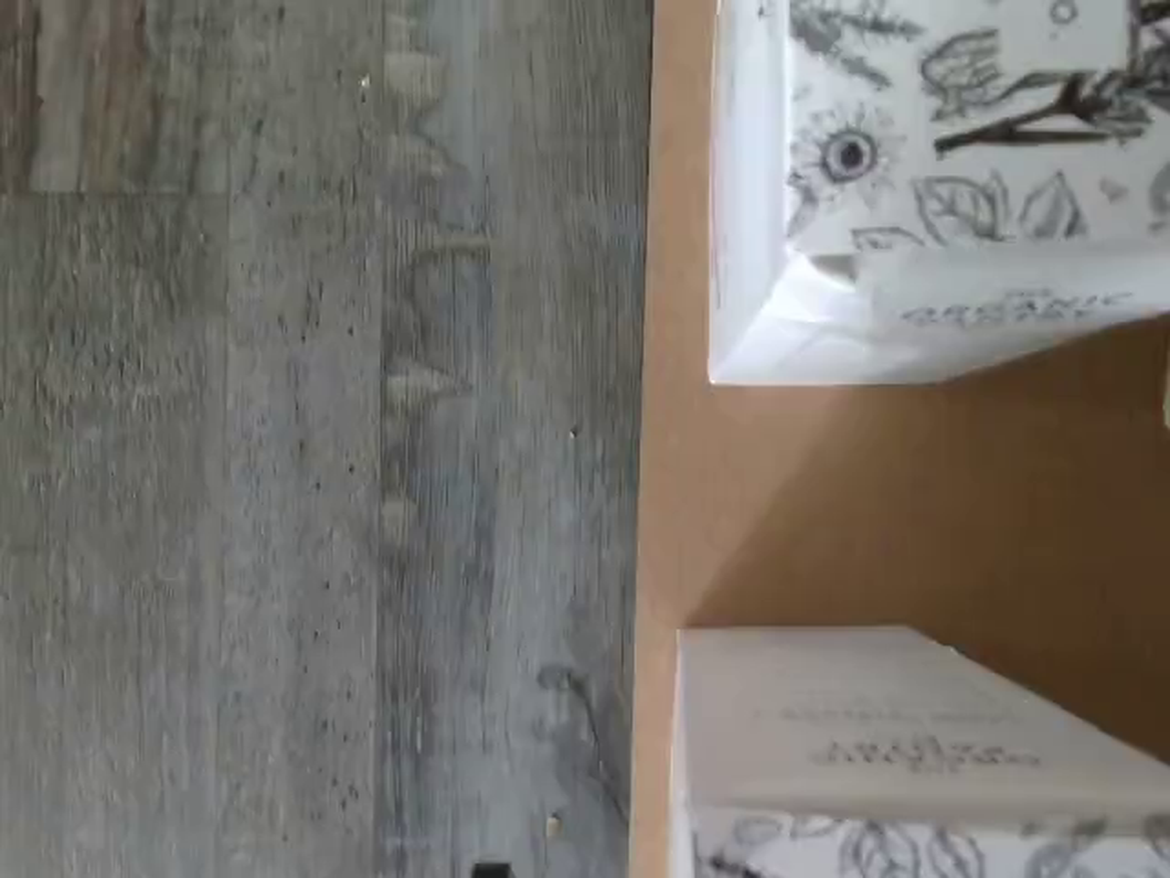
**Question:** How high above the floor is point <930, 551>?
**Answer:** 0.074 meters

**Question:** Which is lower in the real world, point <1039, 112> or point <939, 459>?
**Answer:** Point <939, 459>

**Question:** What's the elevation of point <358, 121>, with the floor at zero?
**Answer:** 0.000 meters

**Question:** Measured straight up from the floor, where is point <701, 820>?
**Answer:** 0.255 meters

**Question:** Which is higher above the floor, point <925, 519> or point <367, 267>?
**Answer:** Point <925, 519>

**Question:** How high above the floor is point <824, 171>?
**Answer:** 0.255 meters

